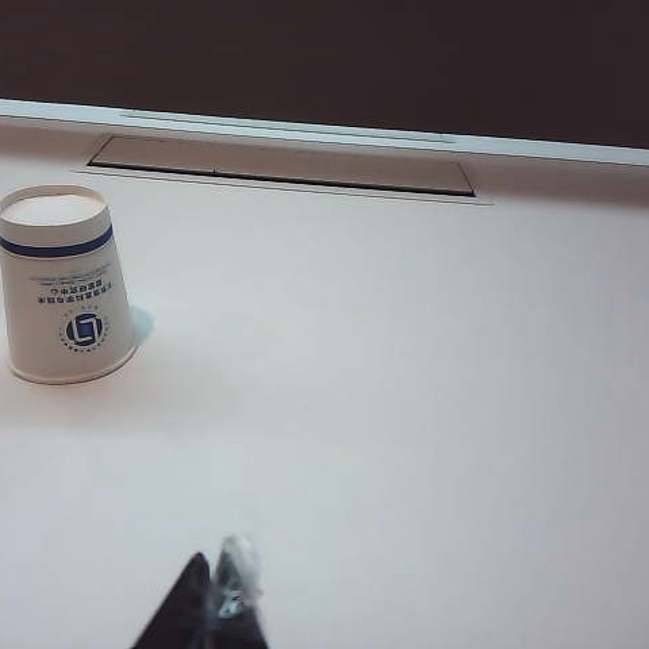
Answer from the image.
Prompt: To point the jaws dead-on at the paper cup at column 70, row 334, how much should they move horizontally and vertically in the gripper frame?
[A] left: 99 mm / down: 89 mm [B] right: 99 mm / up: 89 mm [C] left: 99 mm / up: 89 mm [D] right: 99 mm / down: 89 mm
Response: A

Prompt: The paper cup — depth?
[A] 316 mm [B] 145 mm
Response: A

